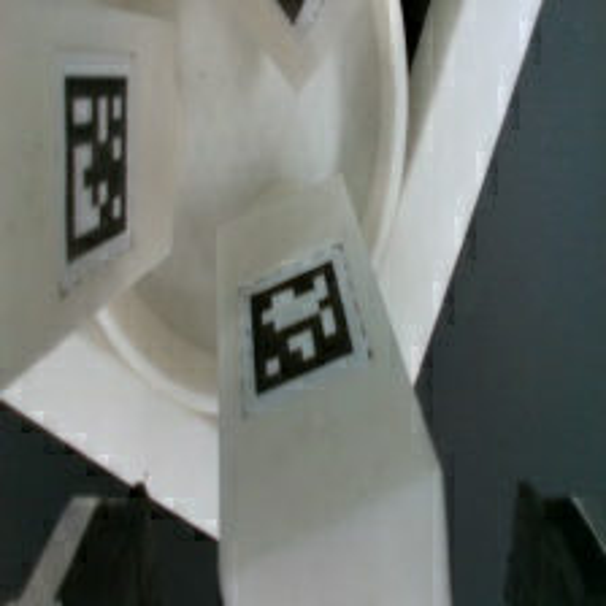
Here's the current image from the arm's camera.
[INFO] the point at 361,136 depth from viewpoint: 14.0 centimeters.
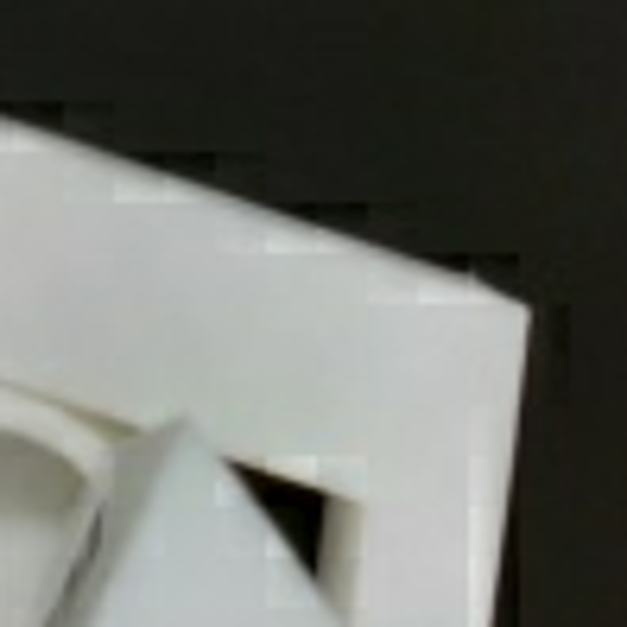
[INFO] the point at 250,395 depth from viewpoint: 14.4 centimeters.
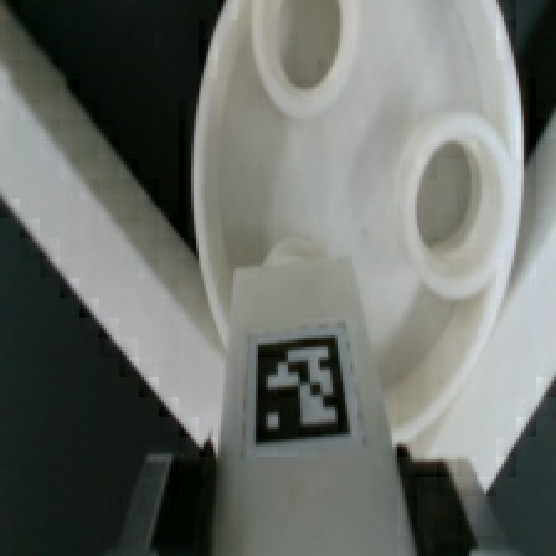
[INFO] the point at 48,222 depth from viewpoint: 13.1 centimeters.
